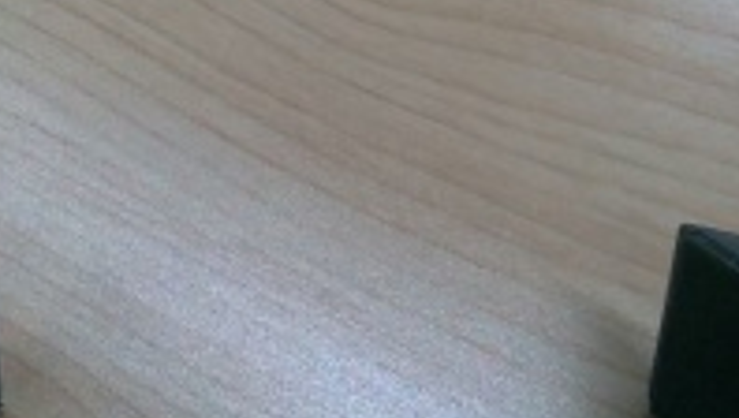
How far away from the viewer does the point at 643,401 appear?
4.19 inches

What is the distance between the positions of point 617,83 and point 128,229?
0.077 meters

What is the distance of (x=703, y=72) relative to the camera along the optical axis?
0.134m

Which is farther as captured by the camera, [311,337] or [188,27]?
[188,27]

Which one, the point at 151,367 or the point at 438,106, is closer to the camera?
the point at 151,367

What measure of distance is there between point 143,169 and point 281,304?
28mm

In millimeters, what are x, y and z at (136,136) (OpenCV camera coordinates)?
(-34, -11, 116)

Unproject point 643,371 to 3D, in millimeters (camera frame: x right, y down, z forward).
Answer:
(34, 21, 108)

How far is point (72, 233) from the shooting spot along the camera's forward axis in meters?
0.107

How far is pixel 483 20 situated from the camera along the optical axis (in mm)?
134

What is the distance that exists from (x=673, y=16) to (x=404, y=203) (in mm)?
58

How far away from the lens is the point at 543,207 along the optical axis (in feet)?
0.388

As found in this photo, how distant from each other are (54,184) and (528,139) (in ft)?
0.226

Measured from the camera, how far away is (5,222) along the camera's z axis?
0.106 metres

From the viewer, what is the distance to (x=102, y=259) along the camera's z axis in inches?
4.16

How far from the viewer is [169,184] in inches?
4.43

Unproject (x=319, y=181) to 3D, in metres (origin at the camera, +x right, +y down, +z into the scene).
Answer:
(-0.008, -0.004, 0.116)

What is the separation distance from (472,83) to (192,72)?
1.68 inches

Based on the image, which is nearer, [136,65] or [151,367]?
[151,367]

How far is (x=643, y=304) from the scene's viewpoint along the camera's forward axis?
113 mm

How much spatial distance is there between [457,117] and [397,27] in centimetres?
1.9
